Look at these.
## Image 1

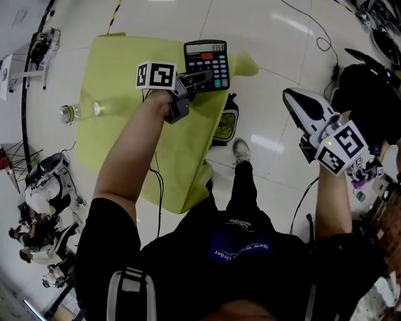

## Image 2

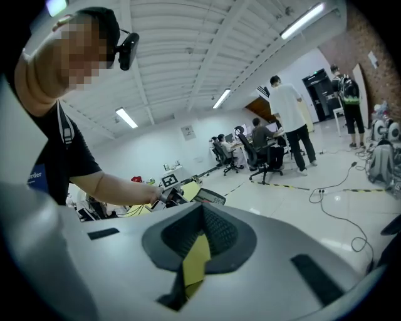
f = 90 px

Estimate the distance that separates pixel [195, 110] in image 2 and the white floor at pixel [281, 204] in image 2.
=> 14.4 feet
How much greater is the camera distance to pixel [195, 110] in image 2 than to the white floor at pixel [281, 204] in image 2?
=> 10.3 feet
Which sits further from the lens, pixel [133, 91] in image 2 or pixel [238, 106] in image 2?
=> pixel [238, 106] in image 2
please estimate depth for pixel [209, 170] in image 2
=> 13.2 feet
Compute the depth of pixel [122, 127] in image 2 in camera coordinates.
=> 9.8 feet
